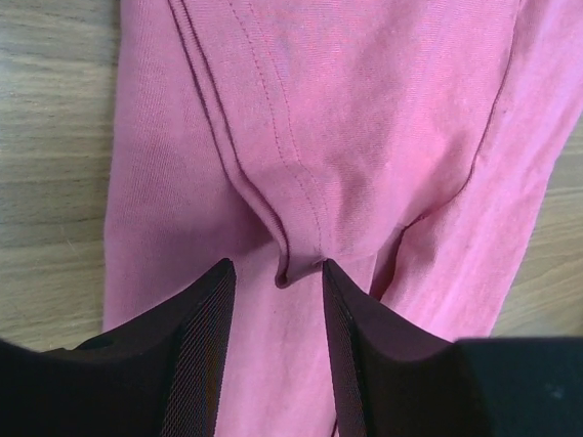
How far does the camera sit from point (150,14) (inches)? 4.5
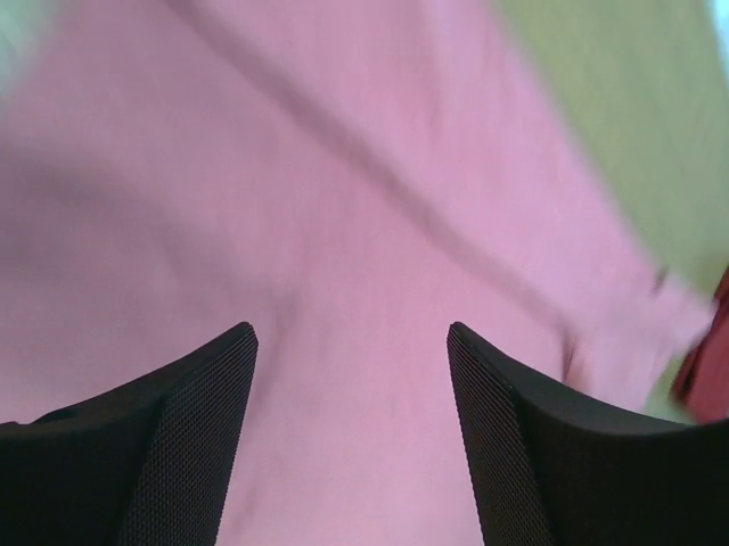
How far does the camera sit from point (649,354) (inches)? 21.6
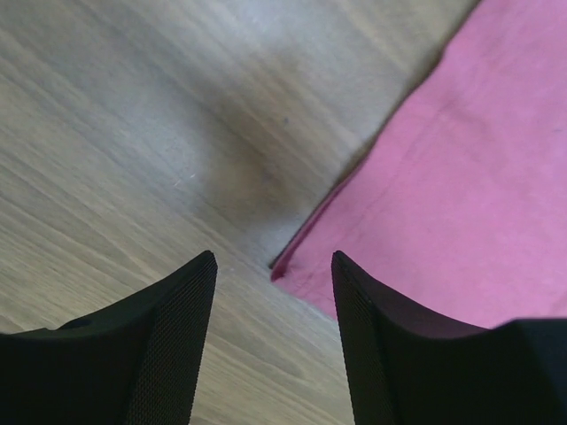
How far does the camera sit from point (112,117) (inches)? 5.9
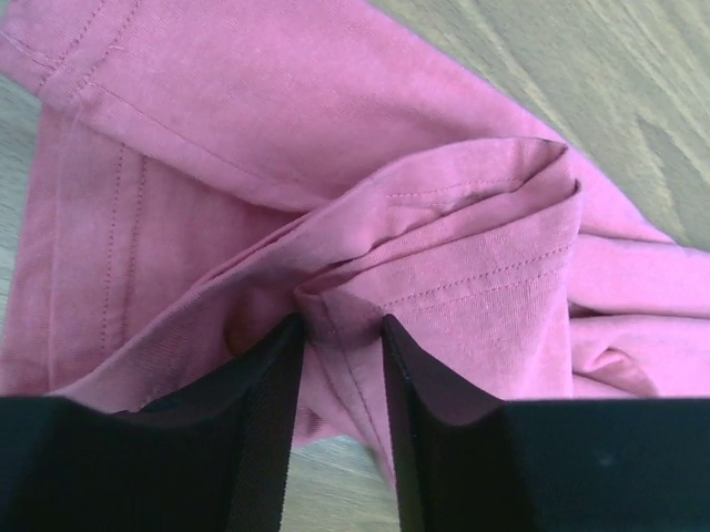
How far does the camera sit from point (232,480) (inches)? 2.7
